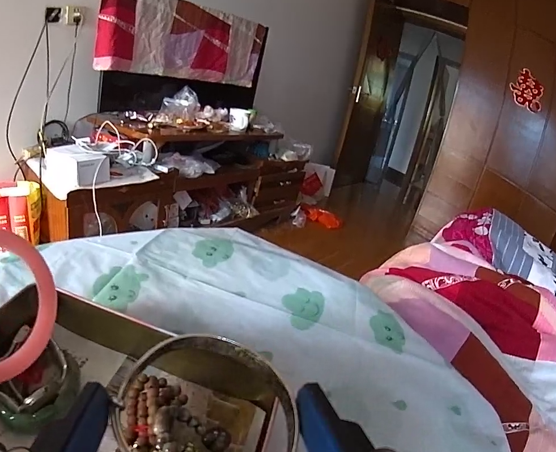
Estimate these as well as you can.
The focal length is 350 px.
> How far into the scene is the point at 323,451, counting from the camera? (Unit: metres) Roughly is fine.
About 0.08 m.
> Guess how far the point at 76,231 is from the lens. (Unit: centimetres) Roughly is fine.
About 100 cm.
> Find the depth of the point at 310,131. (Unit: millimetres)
About 2659 mm.
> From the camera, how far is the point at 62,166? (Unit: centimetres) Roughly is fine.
About 92 cm.
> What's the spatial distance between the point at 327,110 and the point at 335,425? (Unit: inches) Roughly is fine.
About 113 in.
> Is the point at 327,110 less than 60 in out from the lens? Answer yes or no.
No.
